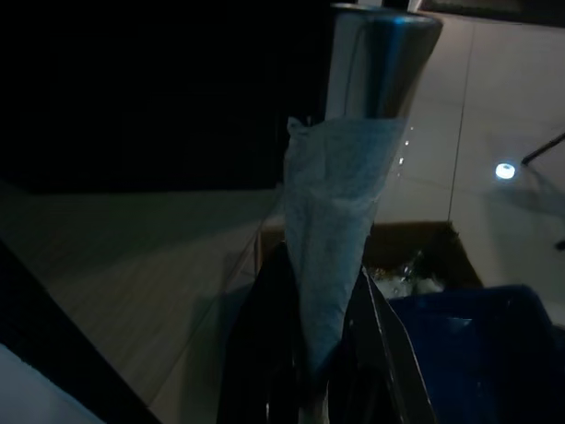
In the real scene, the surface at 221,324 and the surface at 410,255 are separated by 49.3 cm, point to point.
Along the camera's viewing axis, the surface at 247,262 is 100.8 cm out.
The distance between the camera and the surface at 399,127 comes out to 6.3 cm.
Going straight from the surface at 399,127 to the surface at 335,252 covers 2.4 cm.
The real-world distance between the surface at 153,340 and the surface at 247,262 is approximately 30.3 cm.
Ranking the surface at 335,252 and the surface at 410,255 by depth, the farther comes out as the surface at 410,255.
